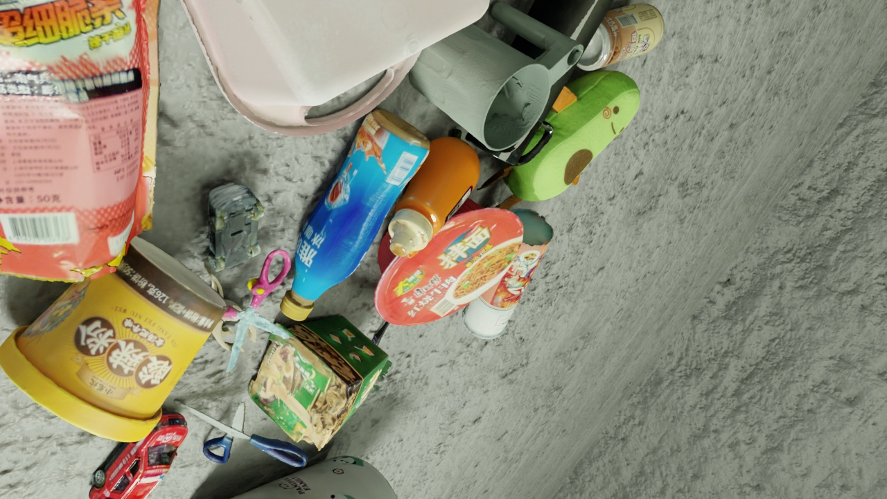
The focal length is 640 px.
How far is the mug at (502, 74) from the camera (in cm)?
57.3
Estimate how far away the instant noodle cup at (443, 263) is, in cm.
73.8
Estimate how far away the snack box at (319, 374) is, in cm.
72.5
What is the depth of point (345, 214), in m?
0.570
